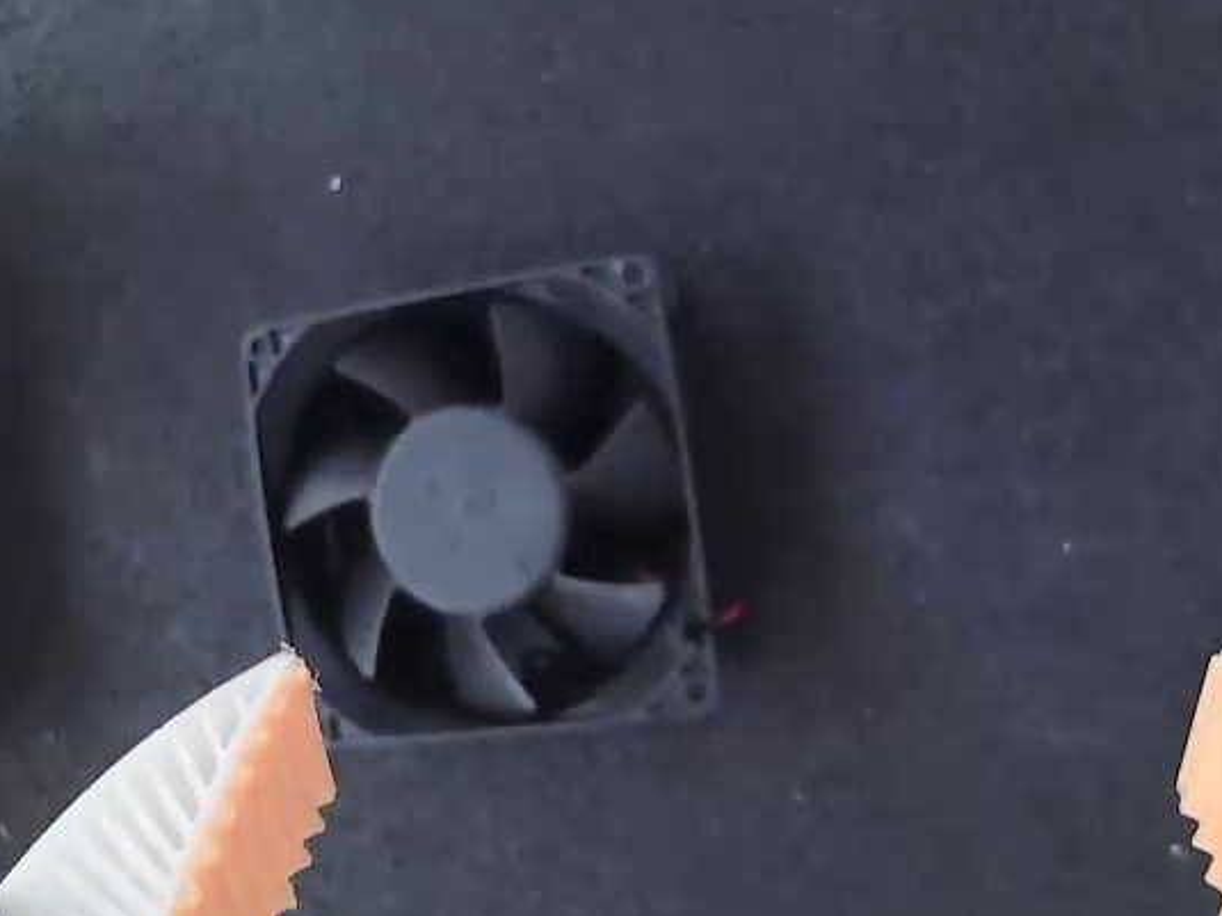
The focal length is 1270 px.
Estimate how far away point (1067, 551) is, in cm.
27.1
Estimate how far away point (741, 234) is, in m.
0.274
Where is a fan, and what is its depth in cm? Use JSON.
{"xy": [483, 574], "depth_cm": 24.3}
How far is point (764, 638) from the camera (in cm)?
27.7
